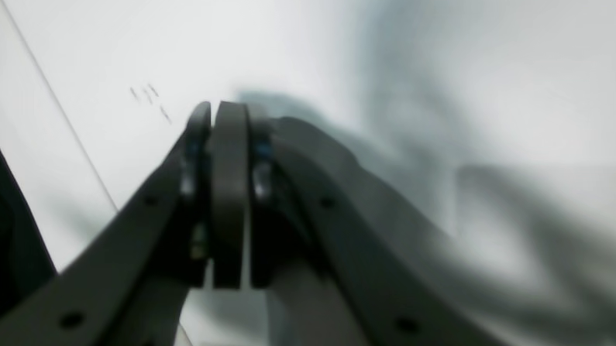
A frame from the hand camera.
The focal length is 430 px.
### Compare the depth of the spot at pixel [578, 0] and the spot at pixel [191, 53]; which is closer to the camera?
spot at pixel [578, 0]

### Compare the depth of the spot at pixel [345, 252] and the spot at pixel [607, 1]; which is closer to the camera?
spot at pixel [345, 252]

### What distance separates the spot at pixel [452, 63] from the camera (inches)?
5.0

### i need the depth for the spot at pixel [516, 69]
I need it in inches.
4.9

### Estimate, in the real 3D scene, the distance from the spot at pixel [358, 75] to the spot at pixel [452, 63]. I need it in inches.
1.0

### Next, the distance between the spot at pixel [607, 1] and the spot at pixel [345, 252]. I need it in inches.
3.8

